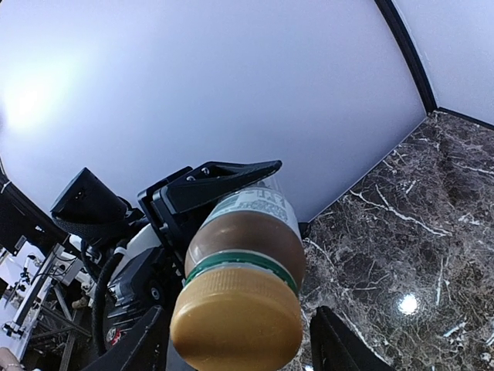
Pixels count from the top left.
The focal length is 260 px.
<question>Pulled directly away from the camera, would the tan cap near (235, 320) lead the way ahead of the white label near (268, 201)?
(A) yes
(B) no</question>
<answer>B</answer>
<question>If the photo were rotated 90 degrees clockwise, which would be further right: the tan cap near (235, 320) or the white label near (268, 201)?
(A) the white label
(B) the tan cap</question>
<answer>A</answer>
